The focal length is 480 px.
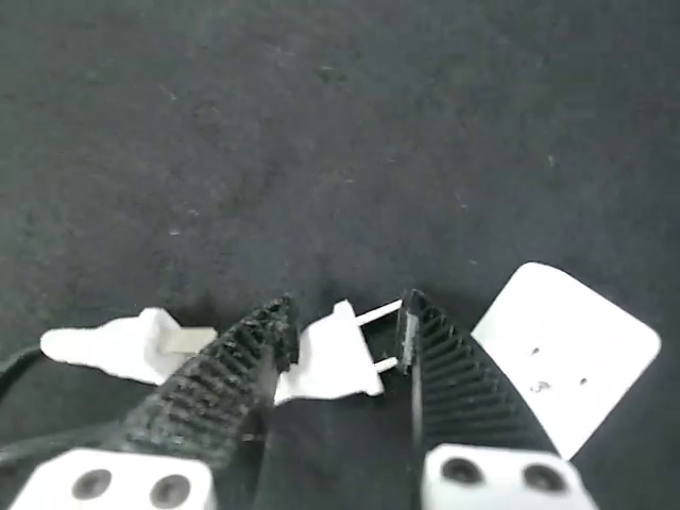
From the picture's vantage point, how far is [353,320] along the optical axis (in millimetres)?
125

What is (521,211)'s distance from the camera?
0.125 meters

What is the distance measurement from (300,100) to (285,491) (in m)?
0.107

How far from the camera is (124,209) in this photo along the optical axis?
0.443ft

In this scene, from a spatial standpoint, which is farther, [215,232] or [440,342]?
[215,232]

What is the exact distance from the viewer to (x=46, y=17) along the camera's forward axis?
0.136 m

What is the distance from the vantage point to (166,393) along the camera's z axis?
0.094 meters

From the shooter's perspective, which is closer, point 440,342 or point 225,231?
point 440,342

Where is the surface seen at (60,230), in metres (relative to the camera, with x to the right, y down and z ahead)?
(-0.077, -0.005, 0.137)

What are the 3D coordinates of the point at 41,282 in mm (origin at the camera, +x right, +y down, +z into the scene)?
(-83, 10, 138)

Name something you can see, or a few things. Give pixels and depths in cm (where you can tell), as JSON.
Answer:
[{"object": "white outlet block", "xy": [568, 356]}, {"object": "black tabletop", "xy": [320, 128], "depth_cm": 12.9}]

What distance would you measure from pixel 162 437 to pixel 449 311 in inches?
3.01

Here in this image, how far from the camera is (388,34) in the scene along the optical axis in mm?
127

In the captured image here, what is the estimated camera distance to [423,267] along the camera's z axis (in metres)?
0.128

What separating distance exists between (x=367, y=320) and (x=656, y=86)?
0.093 metres

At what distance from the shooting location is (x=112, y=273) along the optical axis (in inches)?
5.35
